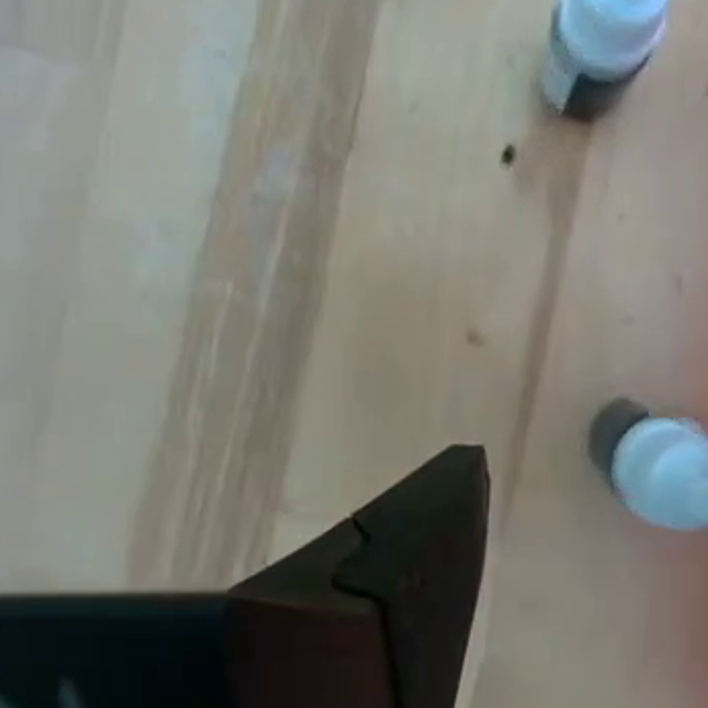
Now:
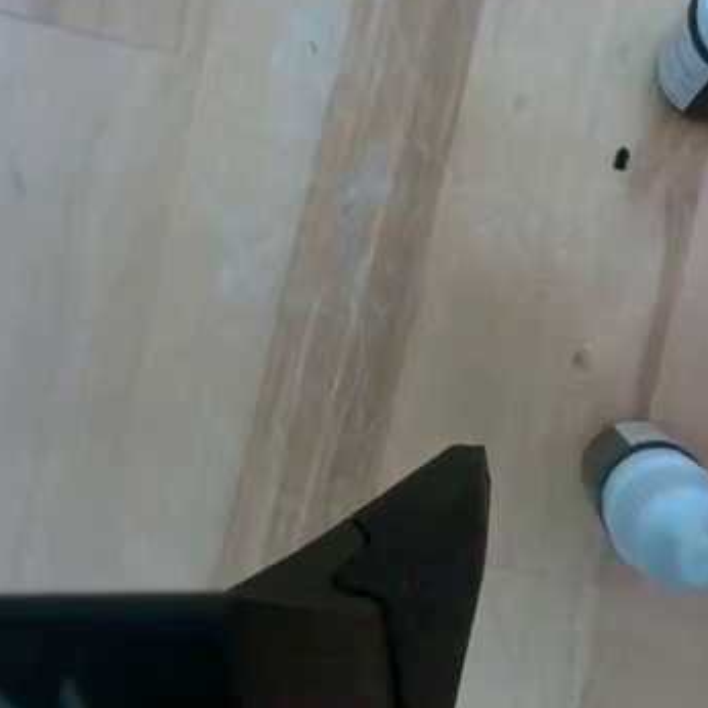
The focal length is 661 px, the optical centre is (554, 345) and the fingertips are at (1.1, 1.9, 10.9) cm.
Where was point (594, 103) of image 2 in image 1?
[483, 105]
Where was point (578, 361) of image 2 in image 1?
[473, 339]
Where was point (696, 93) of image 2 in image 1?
[568, 97]
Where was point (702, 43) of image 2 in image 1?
[567, 55]
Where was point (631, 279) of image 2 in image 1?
[520, 264]
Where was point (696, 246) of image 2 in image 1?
[579, 233]
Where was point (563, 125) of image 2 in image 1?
[455, 126]
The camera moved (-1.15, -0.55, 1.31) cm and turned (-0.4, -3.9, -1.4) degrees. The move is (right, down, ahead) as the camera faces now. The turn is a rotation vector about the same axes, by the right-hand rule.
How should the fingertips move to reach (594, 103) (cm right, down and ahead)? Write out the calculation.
Same point in image 1: (483, 105)
Lens distortion: small
Corrected for the turn = (483, 105) rotated by (0.4, 3.9, 1.4) degrees = (534, 100)
Shift in x = 534 - 594 = -60 px
Pixels from centre = 534 - 554 = -20 px
Depth = (focal length · move right - pixels from centre · move ahead) / shift = (661 · (-1.15) - (-20) · 1.31) / (-60) = (-760.15 - (-26.2)) / (-60) = -733.95 / (-60) = 12.2 cm
Right of the camera = (x - centre x) · depth / focal length = (594 - 554) · 12.2 / 661 = 0.7 cm
Down from the camera = (y - centre y) · depth / focal length = (103 - 345) · 12.2 / 661 = -4.5 cm
Offset = (right, down, depth) - fingertips = (0.7, -4.5, 12.2) - (1.1, 1.9, 10.9) = (-0.4, -6.4, 1.3) cm
Between the fingers? no
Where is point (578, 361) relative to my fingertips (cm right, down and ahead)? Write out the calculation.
Same point in image 1: (473, 339)
Lens distortion: small
Corrected for the turn = (473, 339) rotated by (0.4, 3.9, 1.4) degrees = (519, 333)
Shift in x = 519 - 578 = -59 px
Pixels from centre = 519 - 554 = -35 px
Depth = (focal length · move right - pixels from centre · move ahead) / shift = (661 · (-1.15) - (-35) · 1.31) / (-59) = (-760.15 - (-45.85)) / (-59) = -714.3 / (-59) = 12.1 cm
Right of the camera = (x - centre x) · depth / focal length = (578 - 554) · 12.1 / 661 = 0.4 cm
Down from the camera = (y - centre y) · depth / focal length = (361 - 345) · 12.1 / 661 = 0.3 cm
Offset = (right, down, depth) - fingertips = (0.4, 0.3, 12.1) - (1.1, 1.9, 10.9) = (-0.7, -1.6, 1.2) cm
Between the fingers? no
